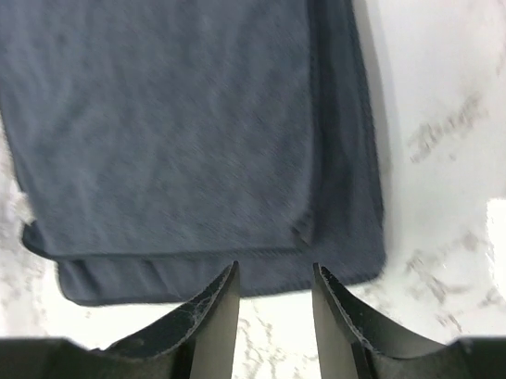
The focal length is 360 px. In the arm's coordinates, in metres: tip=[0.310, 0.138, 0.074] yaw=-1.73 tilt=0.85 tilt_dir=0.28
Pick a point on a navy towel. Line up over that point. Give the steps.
Navy towel: at (191, 136)
Where the gripper would land: (320, 249)
Offset right in the picture ≈ -0.086 m
Offset up in the picture ≈ 0.066 m
Picture right, in the arm's axes = (cos(yaw), sin(yaw)) = (cos(-1.73), sin(-1.73)) = (-0.159, -0.987)
Picture up, in the arm's axes = (-sin(yaw), cos(yaw)) = (0.987, -0.159)
Move = offset right × picture right + offset up × picture up = -0.086 × (-0.159, -0.987) + 0.066 × (0.987, -0.159) = (0.079, 0.074) m
Target = tip + move = (0.310, 0.138) + (0.079, 0.074) = (0.389, 0.212) m
Distance to move = √(0.079² + 0.074²) = 0.108 m
Lined up before the move (within 0.02 m)? 0.108 ≥ 0.02, so no
